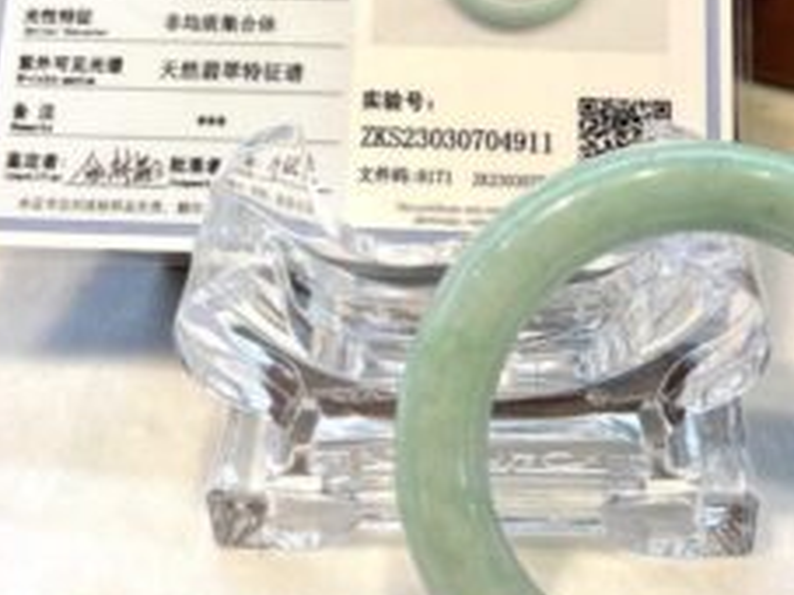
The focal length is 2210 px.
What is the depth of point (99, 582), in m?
0.30
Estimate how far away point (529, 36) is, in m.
0.31
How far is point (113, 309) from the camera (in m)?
0.34
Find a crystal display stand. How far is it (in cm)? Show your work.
Pixel: (554, 414)
Edges: (176, 323), (743, 428)
Size in pixels = √((743 - 176)² + (428 - 323)²) = 577 px
Physical size ≈ 7.8 cm
Depth = focal length × physical size / size in pixels = 2210 × 7.8 / 577 = 29.9 cm
